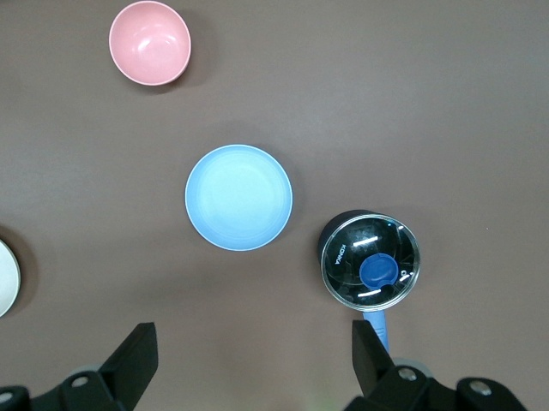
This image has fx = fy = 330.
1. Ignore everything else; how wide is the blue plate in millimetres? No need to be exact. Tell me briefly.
Around 201 mm, I'd say.
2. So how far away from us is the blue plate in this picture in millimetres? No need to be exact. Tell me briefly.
About 637 mm.
